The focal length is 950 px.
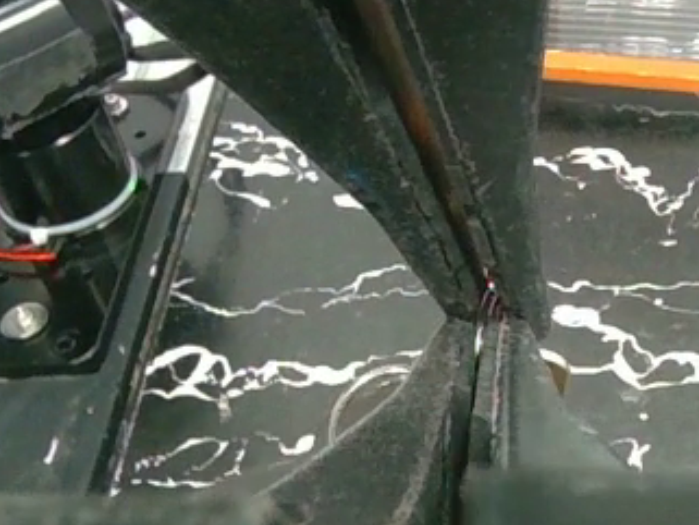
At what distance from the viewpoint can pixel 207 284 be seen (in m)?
0.46

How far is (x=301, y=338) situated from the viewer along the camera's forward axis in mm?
426

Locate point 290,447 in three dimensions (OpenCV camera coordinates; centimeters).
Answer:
(-2.1, 7.3, 38.9)

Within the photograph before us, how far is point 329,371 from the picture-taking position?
0.41 metres

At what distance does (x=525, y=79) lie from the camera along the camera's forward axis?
10.8 cm

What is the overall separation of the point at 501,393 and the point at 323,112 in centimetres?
3.9

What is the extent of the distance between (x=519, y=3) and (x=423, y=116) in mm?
24

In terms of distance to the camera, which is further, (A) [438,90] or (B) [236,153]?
(B) [236,153]

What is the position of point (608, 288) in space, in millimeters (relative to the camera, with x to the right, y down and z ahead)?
(118, 12, 418)

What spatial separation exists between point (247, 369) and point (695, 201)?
8.91 inches

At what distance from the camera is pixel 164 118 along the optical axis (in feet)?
1.76

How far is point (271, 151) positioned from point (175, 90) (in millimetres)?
78

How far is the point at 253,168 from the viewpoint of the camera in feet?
1.67

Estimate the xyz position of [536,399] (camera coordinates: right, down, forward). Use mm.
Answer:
(21, 16, 106)

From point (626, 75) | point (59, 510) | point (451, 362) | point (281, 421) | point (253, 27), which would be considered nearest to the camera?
point (59, 510)

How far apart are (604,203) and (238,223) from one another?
7.11 inches

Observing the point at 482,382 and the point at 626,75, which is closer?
the point at 482,382

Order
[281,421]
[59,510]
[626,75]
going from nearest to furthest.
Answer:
[59,510], [281,421], [626,75]

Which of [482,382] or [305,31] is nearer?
[305,31]

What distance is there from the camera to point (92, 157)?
0.46 metres

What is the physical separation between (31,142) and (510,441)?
1.247 feet

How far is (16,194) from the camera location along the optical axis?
45.6 cm

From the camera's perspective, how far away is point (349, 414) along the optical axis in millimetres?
395
